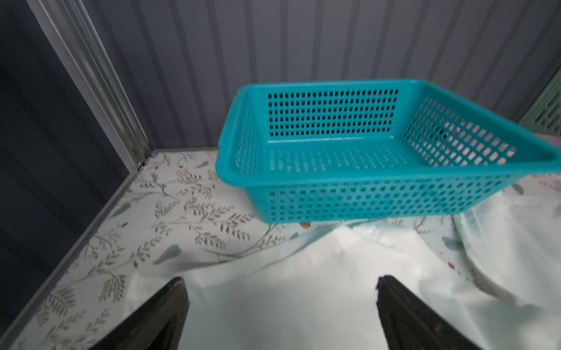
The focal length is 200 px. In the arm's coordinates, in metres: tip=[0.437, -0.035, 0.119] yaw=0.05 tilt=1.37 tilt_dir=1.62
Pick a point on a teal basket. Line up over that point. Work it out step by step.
Teal basket: at (364, 200)
Where the gripper would land: below the picture
Error right in the picture ≈ 0.093 m
Error up in the picture ≈ 0.116 m
Picture right, in the arm's axes = (cos(yaw), sin(yaw)) = (cos(0.05), sin(0.05)) = (0.999, 0.050)
Picture up, in the arm's axes = (-sin(yaw), cos(yaw)) = (-0.050, 0.999)
Move = error right × picture right + error up × picture up = 0.093 × (0.999, 0.050) + 0.116 × (-0.050, 0.999) = (0.087, 0.121) m
Target = tip + move = (0.437, -0.035) + (0.087, 0.121) = (0.524, 0.086) m
Length of the move = √(0.087² + 0.121²) = 0.149 m
Lined up to begin with (within 0.02 m)? 0.149 ≥ 0.02, so no
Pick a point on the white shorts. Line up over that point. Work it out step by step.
White shorts: at (303, 266)
Where the gripper would land: below the picture
Error right in the picture ≈ 0.021 m
Error up in the picture ≈ 0.070 m
Picture right, in the arm's axes = (cos(yaw), sin(yaw)) = (cos(0.05), sin(0.05)) = (0.999, 0.050)
Picture up, in the arm's axes = (-sin(yaw), cos(yaw)) = (-0.050, 0.999)
Move = error right × picture right + error up × picture up = 0.021 × (0.999, 0.050) + 0.070 × (-0.050, 0.999) = (0.017, 0.071) m
Target = tip + move = (0.437, -0.035) + (0.017, 0.071) = (0.454, 0.036) m
Length of the move = √(0.017² + 0.071²) = 0.073 m
Lined up to begin with (within 0.02 m)? 0.073 ≥ 0.02, so no
